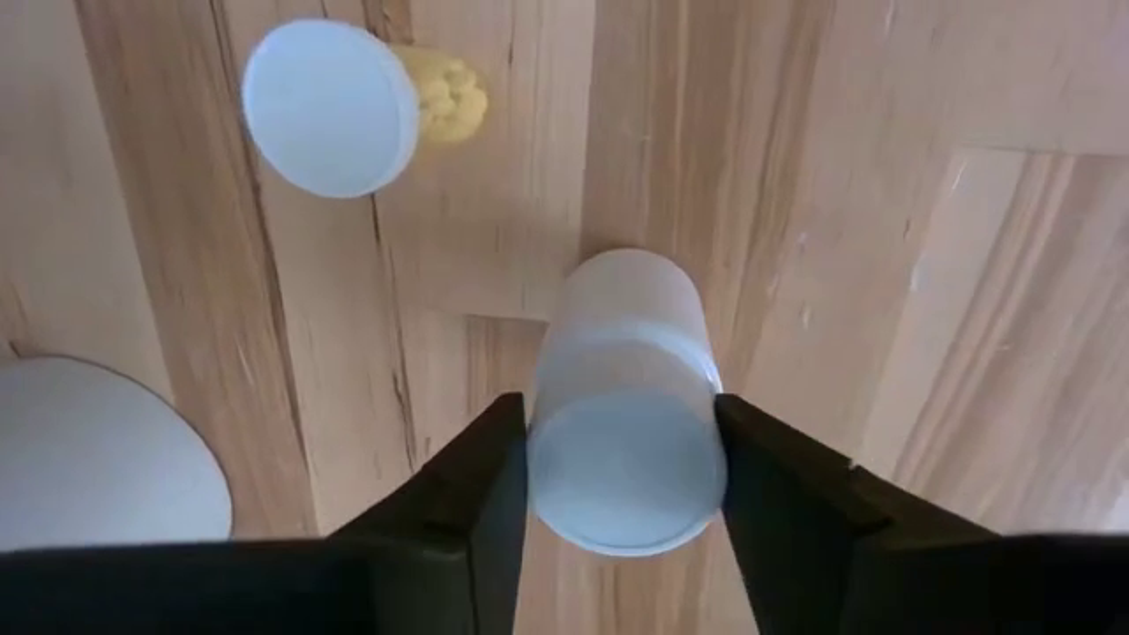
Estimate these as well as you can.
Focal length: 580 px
Looking at this photo, what's the depth of the pale bottle at (625, 404) (millimetres)? Reply in plain English.
The camera sees the pale bottle at (625, 404) at a depth of 88 millimeters.
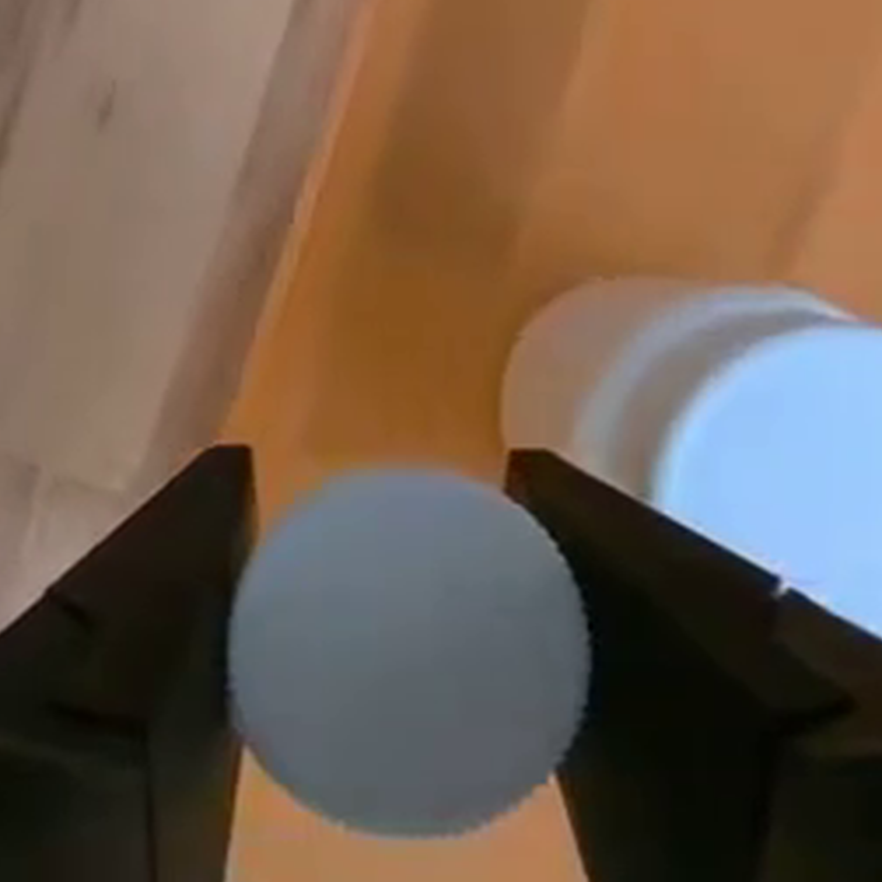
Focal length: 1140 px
Looking at this photo, what's the depth of the pill bottle at (407, 649) (millimetres)? Reply in plain English.
The camera sees the pill bottle at (407, 649) at a depth of 78 millimeters.
